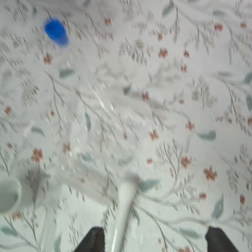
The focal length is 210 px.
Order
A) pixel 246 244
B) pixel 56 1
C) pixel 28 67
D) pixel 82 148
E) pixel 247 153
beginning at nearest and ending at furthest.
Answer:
1. pixel 246 244
2. pixel 247 153
3. pixel 82 148
4. pixel 28 67
5. pixel 56 1

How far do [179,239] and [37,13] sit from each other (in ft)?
1.507

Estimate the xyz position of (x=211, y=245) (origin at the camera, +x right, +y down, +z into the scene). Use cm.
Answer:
(3.6, 4.7, 8.6)

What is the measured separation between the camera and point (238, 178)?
0.260 m

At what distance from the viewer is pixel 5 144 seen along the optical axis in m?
0.362

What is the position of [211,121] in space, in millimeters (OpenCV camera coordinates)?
(125, -6, 292)

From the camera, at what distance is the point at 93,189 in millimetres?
304

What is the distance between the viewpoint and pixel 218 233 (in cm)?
8.3

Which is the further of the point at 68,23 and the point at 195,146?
the point at 68,23

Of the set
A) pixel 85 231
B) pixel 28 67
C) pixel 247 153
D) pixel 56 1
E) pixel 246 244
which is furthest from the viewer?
pixel 56 1

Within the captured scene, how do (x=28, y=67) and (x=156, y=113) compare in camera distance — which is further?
(x=28, y=67)

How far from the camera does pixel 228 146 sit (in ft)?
0.903

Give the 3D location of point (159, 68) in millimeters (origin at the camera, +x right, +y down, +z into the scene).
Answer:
(56, -89, 340)

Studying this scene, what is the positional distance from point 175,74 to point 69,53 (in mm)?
197

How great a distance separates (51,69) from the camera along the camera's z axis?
389 mm

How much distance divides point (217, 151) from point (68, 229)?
22.2 centimetres

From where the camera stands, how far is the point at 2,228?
318 millimetres

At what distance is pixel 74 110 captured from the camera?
352 millimetres

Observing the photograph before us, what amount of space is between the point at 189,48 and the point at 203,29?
1.74 inches

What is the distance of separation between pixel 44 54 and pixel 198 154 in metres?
0.317

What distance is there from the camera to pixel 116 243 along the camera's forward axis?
272mm

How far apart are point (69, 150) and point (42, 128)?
0.204 feet

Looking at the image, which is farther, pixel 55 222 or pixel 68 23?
pixel 68 23
